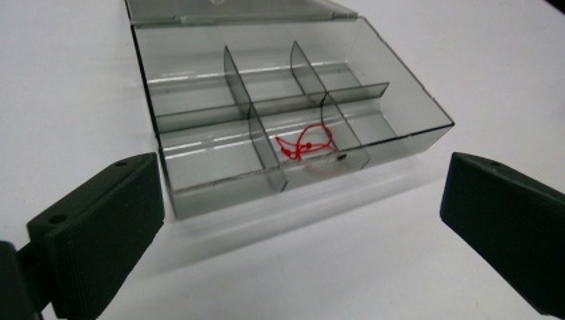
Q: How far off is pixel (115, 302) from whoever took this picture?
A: 5.4 in
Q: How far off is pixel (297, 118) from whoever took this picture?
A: 8.7 in
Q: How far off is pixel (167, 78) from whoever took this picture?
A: 8.6 in
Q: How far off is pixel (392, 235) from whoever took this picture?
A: 7.3 in
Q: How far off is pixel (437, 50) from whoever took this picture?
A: 12.8 in
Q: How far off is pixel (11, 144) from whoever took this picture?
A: 6.6 in
